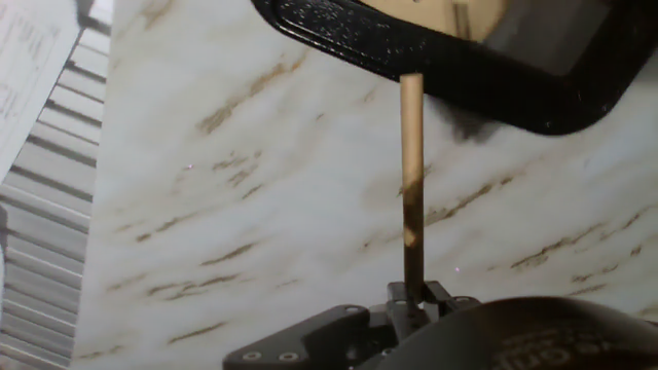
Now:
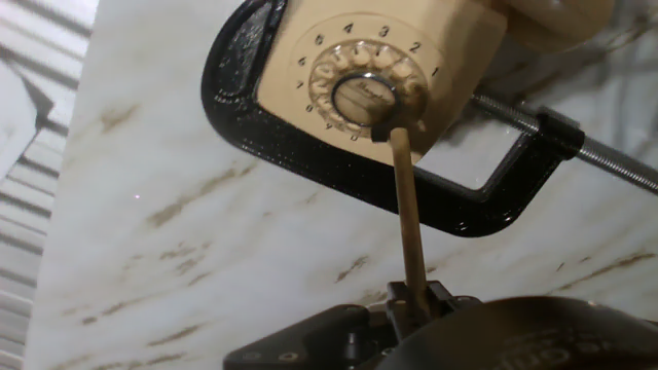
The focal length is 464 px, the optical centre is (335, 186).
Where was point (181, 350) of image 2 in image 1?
[236, 271]
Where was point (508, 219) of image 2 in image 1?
[604, 108]
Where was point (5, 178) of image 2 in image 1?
[55, 85]
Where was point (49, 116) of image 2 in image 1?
[91, 14]
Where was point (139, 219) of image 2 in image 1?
[187, 125]
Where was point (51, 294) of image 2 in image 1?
[107, 210]
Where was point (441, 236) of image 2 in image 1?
[520, 138]
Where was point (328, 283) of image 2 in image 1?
[387, 197]
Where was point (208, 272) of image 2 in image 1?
[260, 185]
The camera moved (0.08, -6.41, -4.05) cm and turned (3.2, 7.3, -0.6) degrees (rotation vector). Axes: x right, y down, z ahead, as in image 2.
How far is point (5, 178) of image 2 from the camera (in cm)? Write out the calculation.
In image 1: (55, 85)
Lens distortion: small
Corrected for the turn = (55, 85) rotated by (-3.2, -7.3, 0.6) degrees = (-28, 100)
Shift in y = 100 - 178 = -78 px
Pixels from centre = 100 - 186 = -86 px
Depth = (focal length * move down - pixels from centre * move ahead) / shift = (464 * (-6.41) - (-86) * (-4.05)) / (-78) = (-2974.24 - 348.3) / (-78) = -3322.54 / (-78) = 42.6 cm
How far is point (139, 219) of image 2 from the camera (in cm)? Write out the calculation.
In image 1: (187, 125)
Lens distortion: small
Corrected for the turn = (187, 125) rotated by (-3.2, -7.3, 0.6) degrees = (120, 147)
Shift in y = 147 - 219 = -72 px
Pixels from centre = 147 - 186 = -39 px
Depth = (focal length * move down - pixels from centre * move ahead) / shift = (464 * (-6.41) - (-39) * (-4.05)) / (-72) = (-2974.24 - 157.95) / (-72) = -3132.19 / (-72) = 43.5 cm
